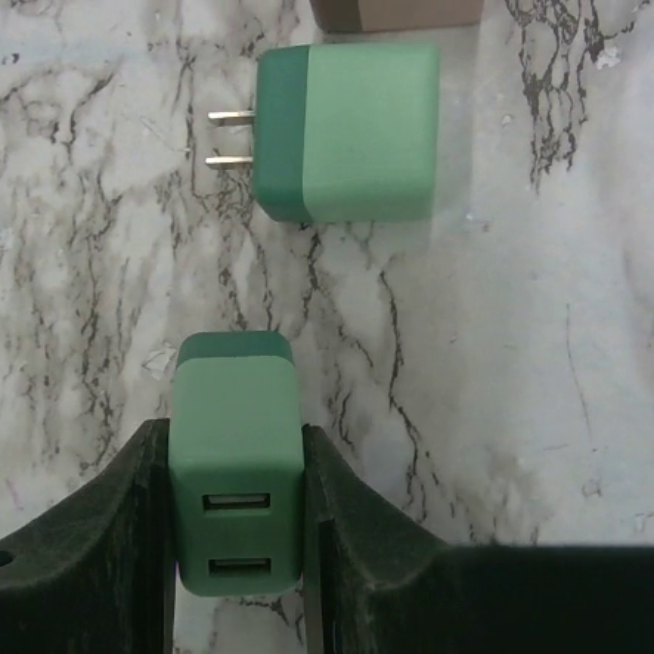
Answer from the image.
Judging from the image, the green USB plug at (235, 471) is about 2.2 inches long.
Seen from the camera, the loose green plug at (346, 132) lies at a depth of 6.1 inches.
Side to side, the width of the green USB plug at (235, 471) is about 1.0 inches.
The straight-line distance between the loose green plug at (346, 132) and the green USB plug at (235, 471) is 3.5 inches.
